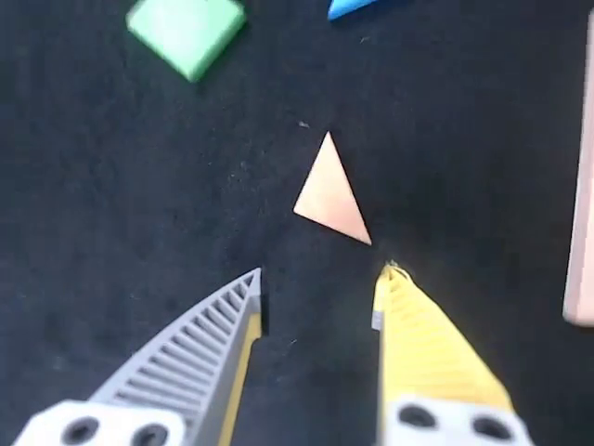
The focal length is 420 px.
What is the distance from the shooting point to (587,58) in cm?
16.5

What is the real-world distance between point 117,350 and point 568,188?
19.8cm

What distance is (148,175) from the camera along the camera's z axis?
176 millimetres

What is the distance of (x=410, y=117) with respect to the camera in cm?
16.9

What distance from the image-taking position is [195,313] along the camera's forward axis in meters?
0.107

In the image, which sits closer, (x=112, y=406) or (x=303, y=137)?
(x=112, y=406)

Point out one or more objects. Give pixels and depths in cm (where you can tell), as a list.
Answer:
- peach triangle [331,194]: 16.5 cm
- green square [187,32]: 16.3 cm
- light blue triangle [347,5]

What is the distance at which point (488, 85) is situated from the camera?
0.549 feet

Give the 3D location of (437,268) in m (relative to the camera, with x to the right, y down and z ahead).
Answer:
(0.062, 0.021, 0.173)

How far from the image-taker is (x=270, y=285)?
0.579 ft

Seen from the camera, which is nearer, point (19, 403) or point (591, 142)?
point (591, 142)

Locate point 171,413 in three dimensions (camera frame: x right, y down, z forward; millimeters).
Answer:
(-20, 34, 74)

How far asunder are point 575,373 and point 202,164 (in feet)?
0.579

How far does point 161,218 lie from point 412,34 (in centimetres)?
12.5

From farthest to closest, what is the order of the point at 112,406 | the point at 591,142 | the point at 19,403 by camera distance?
the point at 19,403
the point at 591,142
the point at 112,406

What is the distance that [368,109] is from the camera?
0.170 meters

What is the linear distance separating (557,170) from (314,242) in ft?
0.330

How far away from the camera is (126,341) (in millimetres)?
181
